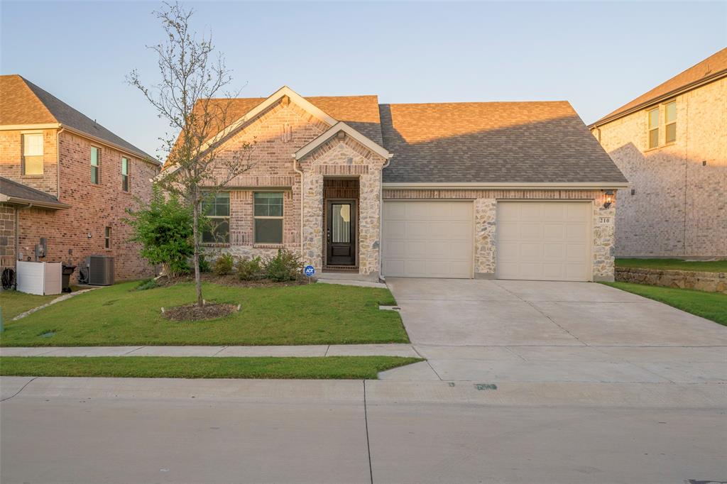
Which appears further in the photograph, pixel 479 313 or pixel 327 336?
pixel 479 313

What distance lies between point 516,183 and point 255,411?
12.6 m

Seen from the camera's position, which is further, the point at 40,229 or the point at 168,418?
the point at 40,229

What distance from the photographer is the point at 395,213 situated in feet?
51.9

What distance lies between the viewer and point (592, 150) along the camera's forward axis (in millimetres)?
16703

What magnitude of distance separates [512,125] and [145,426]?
17.3 metres

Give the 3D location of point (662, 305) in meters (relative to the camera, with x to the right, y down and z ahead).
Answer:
(7.63, 1.62, 11.70)

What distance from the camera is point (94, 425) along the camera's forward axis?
4.74 m

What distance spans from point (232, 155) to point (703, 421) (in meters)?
14.3

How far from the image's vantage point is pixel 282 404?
5344 millimetres

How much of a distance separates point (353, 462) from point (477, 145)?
15.1m

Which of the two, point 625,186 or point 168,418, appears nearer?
point 168,418

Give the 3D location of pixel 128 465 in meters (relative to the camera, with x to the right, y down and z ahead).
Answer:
(-1.98, 1.89, 3.86)

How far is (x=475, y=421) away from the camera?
4797 millimetres

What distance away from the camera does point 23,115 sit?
683 inches

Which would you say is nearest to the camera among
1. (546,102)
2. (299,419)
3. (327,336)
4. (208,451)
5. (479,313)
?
(208,451)

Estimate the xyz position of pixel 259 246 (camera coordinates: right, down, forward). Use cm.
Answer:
(-352, 16, 1548)

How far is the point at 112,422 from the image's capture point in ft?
15.8

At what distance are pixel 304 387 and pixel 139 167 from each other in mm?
20725

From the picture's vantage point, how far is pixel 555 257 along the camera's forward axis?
51.2 feet

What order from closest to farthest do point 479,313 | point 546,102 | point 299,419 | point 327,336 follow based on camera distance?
point 299,419 → point 327,336 → point 479,313 → point 546,102

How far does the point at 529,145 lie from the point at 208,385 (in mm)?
15010

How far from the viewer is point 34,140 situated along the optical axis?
17250 millimetres
